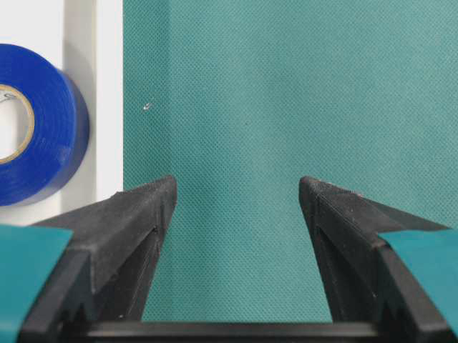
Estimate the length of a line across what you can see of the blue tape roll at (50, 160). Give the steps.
Actual span ≈ 6.4 cm
Edge pixels: (44, 59), (44, 197)
Span in the image = 197 - 59 = 138 px
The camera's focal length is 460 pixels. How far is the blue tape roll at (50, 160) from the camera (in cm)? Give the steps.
Depth = focal length * actual span / span in the image = 460 * 6.4 / 138 = 21.3 cm
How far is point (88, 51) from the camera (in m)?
0.228
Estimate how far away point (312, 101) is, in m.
0.220
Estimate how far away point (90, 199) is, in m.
0.221
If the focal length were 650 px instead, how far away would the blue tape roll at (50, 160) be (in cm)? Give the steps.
Depth = focal length * actual span / span in the image = 650 * 6.4 / 138 = 30.1 cm
